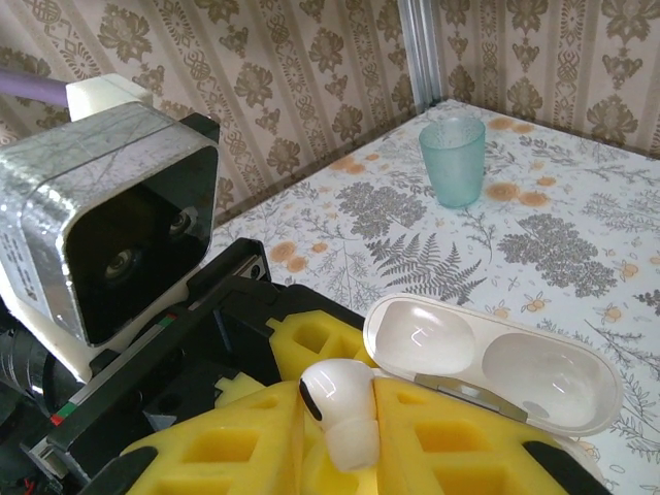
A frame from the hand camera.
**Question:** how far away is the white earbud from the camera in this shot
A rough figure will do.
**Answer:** 3 inches

